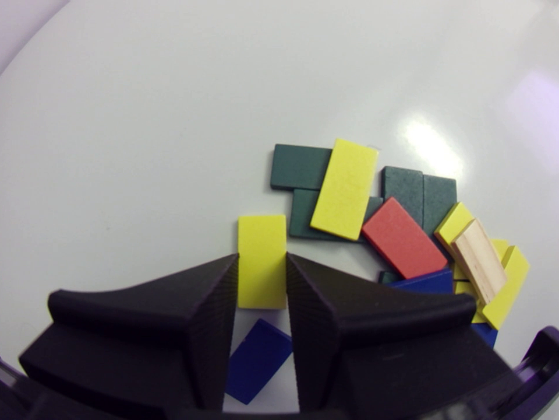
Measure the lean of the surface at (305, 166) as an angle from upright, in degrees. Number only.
89
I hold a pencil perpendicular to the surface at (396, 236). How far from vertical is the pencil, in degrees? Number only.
3
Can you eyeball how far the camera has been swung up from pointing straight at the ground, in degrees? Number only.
10
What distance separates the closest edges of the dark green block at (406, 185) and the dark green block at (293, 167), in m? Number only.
0.026
